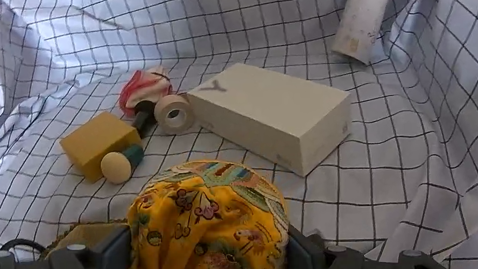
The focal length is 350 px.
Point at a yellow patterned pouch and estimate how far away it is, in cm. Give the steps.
Pixel: (209, 236)
Opposite edges: (131, 245), (287, 241)
Apparent size = sqrt((287 - 131)**2 + (245 - 241)**2) = 156 px
True size ~ 5.5 cm
Depth = focal length * true size / apparent size = 350 * 5.5 / 156 = 12.3 cm
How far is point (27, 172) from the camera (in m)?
0.469
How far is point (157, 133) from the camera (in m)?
0.470
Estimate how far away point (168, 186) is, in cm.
12.3
